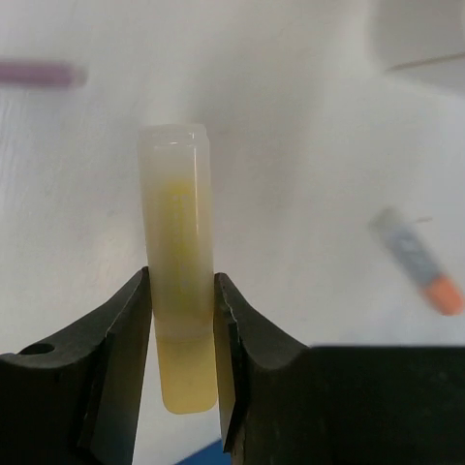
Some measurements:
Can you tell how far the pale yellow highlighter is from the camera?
around 12.6 centimetres
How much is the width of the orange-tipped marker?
around 2.6 centimetres
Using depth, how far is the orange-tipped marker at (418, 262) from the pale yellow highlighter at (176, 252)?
around 26.6 centimetres
